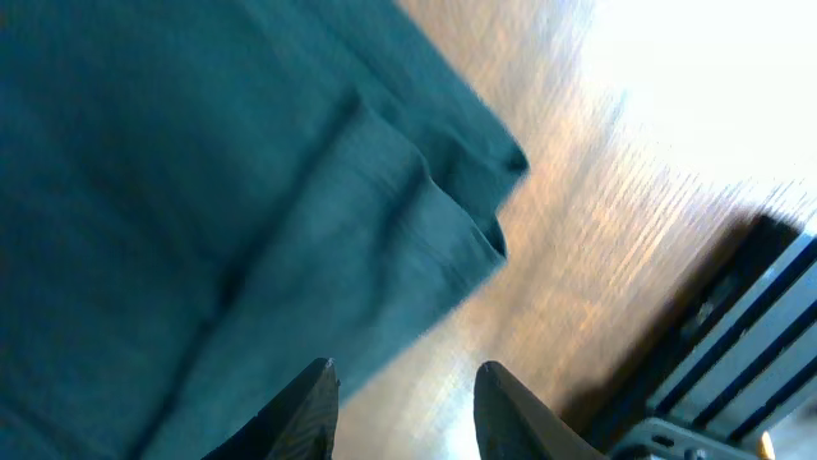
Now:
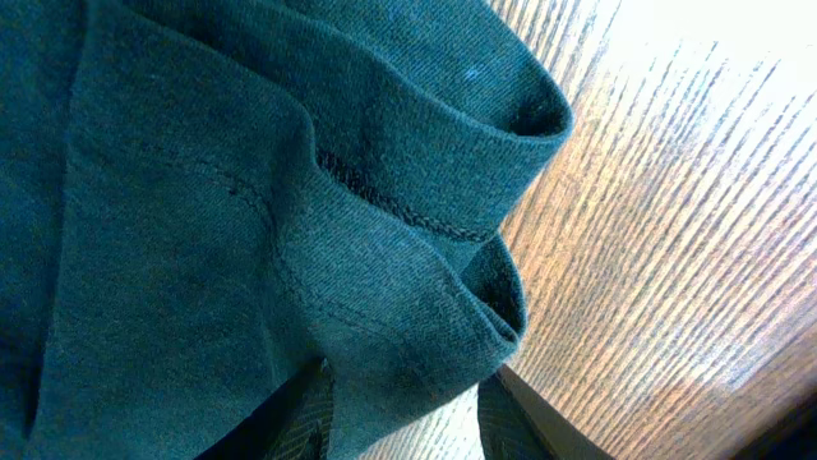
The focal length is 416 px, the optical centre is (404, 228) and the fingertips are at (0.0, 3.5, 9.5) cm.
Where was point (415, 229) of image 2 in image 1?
[465, 210]
